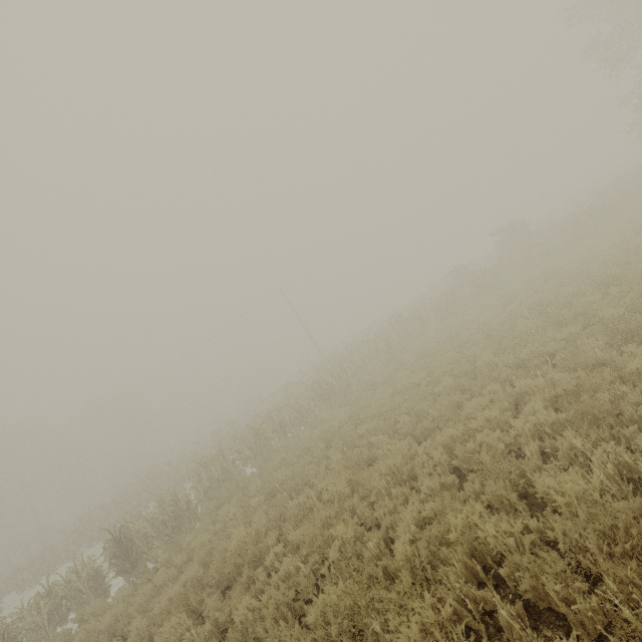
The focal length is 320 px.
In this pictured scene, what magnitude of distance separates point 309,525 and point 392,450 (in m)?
2.43

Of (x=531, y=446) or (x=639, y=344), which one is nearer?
(x=531, y=446)

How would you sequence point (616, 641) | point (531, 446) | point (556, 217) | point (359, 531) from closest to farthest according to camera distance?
point (616, 641)
point (531, 446)
point (359, 531)
point (556, 217)

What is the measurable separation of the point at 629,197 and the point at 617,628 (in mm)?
26823

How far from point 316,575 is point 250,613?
122 centimetres

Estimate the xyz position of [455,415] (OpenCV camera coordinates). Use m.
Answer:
(3.42, 2.40, 8.12)

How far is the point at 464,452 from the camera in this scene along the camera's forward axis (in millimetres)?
6188

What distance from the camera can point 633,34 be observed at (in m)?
20.8

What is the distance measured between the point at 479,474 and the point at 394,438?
372 centimetres

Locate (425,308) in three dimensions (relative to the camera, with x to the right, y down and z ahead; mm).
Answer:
(8047, -963, 24641)

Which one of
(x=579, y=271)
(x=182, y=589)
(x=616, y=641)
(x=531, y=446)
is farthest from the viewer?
(x=579, y=271)

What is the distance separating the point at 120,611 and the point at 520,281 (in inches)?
835

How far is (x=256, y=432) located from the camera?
14633 millimetres

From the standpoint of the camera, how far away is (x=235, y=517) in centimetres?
1012

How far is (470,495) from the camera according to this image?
5059mm

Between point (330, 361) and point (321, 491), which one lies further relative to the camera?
point (330, 361)

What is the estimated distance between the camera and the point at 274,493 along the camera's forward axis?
33.7 ft

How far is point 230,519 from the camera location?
33.6ft

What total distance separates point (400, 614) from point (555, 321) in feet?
30.9

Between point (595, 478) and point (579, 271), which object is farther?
point (579, 271)

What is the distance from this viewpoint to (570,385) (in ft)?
19.5
